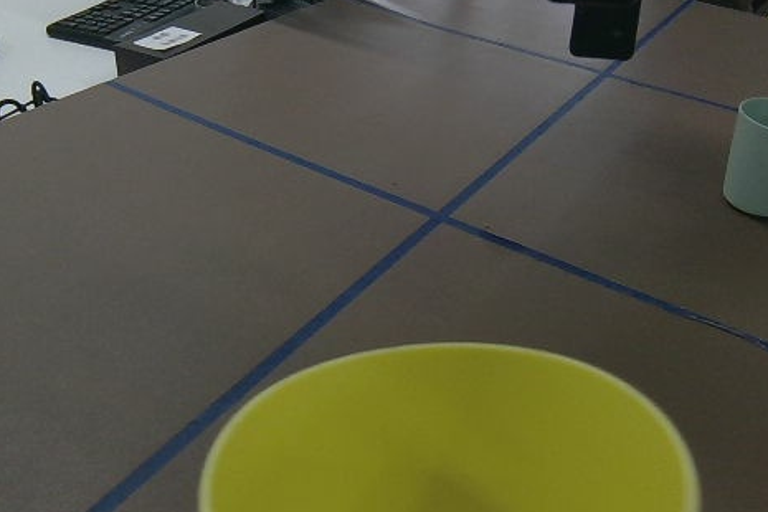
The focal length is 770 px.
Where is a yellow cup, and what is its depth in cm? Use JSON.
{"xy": [440, 484], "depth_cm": 13.1}
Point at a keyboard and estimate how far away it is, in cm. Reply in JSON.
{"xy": [161, 0], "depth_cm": 125.2}
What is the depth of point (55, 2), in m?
1.260
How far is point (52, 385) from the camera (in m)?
0.445
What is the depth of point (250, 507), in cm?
10.9
